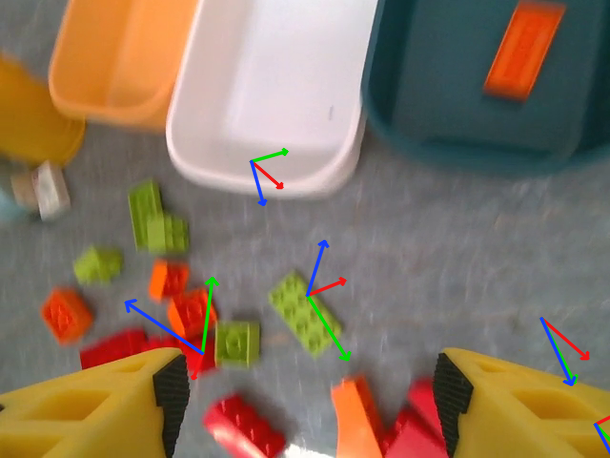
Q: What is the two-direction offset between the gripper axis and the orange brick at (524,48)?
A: Right 0.156 m and up 0.071 m
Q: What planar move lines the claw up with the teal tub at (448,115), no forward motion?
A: Right 0.110 m and up 0.023 m
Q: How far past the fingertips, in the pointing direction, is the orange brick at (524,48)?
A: Approximately 0.228 m
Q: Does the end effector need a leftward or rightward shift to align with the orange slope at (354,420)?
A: Right
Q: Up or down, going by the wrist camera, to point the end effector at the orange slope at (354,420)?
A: Down
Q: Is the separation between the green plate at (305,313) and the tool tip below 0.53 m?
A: Yes
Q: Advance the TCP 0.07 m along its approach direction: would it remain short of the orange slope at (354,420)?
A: Yes
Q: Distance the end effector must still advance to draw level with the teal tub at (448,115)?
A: Approximately 0.235 m
